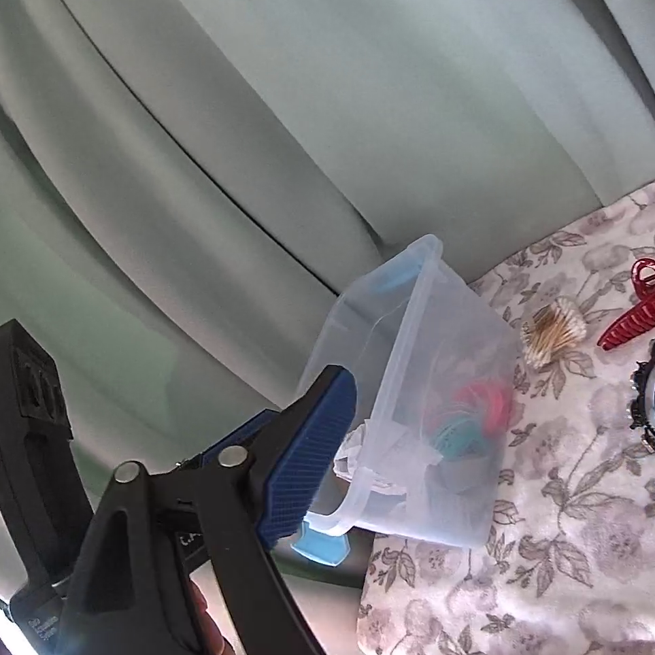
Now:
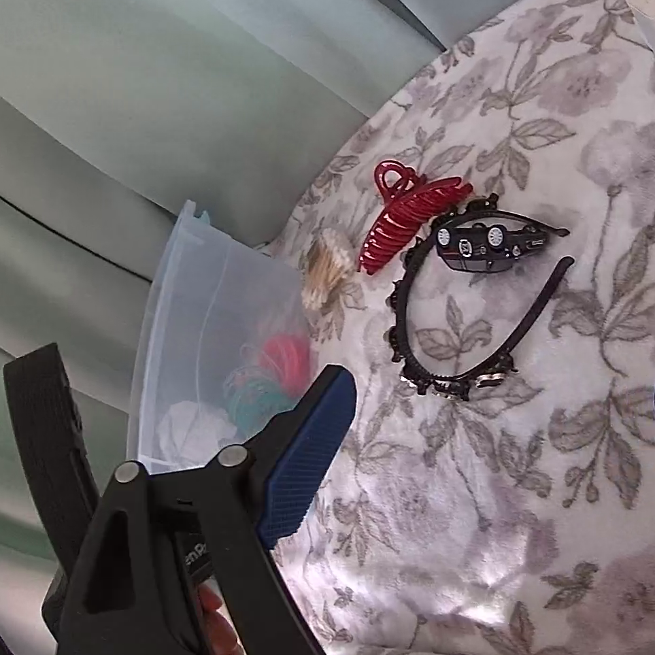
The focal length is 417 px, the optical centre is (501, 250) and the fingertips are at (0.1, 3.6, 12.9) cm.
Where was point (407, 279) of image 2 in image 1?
[652, 362]
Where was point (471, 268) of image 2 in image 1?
out of view
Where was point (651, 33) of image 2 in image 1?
out of view
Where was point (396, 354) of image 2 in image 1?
[635, 422]
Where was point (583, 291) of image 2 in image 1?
out of view
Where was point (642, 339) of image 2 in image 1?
out of view
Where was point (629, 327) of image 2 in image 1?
out of view
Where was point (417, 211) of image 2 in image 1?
out of view
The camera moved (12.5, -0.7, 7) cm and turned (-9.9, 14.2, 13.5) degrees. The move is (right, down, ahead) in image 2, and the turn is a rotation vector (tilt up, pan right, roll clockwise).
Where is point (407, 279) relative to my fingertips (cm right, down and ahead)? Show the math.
Same point in image 1: (652, 362)
Lens distortion: too large to triangulate
Depth by eye ≈ 30.1 cm
Right of the camera = (x - centre x) · depth / focal length = (407 - 501) · 30.1 / 417 = -6.8 cm
Down from the camera = (y - centre y) · depth / focal length = (279 - 250) · 30.1 / 417 = 2.1 cm
Offset = (right, down, depth) - fingertips = (-6.8, 2.1, 30.1) - (0.1, 3.6, 12.9) = (-6.9, -1.5, 17.2) cm
If I closed now, would that point be between the fingertips? no
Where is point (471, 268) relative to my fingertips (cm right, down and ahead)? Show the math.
Same point in image 1: out of view, so can't triangulate
Depth by eye ≈ 24.8 cm
Right of the camera = (x - centre x) · depth / focal length = (471 - 501) · 24.8 / 417 = -1.8 cm
Down from the camera = (y - centre y) · depth / focal length = (268 - 250) · 24.8 / 417 = 1.1 cm
Offset = (right, down, depth) - fingertips = (-1.8, 1.1, 24.8) - (0.1, 3.6, 12.9) = (-1.9, -2.5, 11.9) cm
If I closed now, would that point be between the fingertips? no
